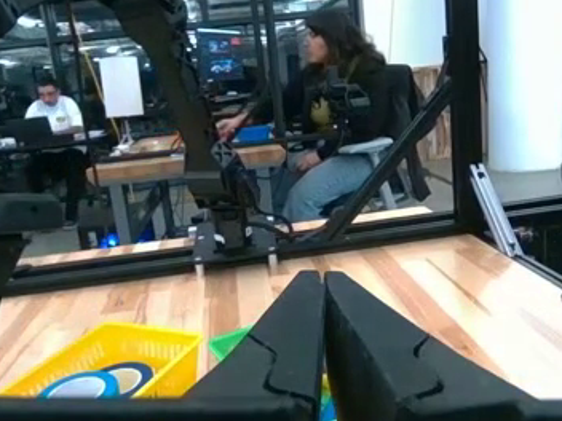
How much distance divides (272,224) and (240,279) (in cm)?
13.4

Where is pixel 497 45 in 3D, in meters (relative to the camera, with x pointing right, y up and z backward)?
(1.635, 1.250, -3.888)

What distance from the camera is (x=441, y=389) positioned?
0.060 m

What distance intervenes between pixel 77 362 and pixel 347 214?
44.7cm

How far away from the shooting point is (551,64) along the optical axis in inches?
151.33

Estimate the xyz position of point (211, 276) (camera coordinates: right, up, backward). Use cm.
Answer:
(-9.8, -9.4, -73.3)

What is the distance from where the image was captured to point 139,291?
2.324ft

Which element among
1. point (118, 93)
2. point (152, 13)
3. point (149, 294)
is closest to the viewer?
point (152, 13)

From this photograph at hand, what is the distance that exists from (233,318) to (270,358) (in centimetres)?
54.7

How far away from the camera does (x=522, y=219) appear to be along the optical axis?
0.802m

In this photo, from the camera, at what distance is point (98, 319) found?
63.6 cm

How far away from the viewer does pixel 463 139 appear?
30.62 inches

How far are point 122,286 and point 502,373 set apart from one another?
1.672 ft

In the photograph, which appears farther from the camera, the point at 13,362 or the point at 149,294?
the point at 149,294

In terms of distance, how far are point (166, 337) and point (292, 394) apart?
42.2 cm

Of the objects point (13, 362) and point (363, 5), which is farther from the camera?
point (363, 5)

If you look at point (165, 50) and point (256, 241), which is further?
point (256, 241)

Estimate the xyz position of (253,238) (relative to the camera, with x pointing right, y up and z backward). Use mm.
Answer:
(-43, -42, -790)

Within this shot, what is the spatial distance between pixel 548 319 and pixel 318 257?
32.7 cm

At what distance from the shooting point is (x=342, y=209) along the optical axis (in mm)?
779

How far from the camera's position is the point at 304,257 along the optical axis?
0.769m

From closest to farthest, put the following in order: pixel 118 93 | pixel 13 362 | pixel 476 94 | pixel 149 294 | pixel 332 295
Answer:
pixel 332 295 → pixel 13 362 → pixel 149 294 → pixel 476 94 → pixel 118 93

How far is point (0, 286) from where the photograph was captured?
40.5cm
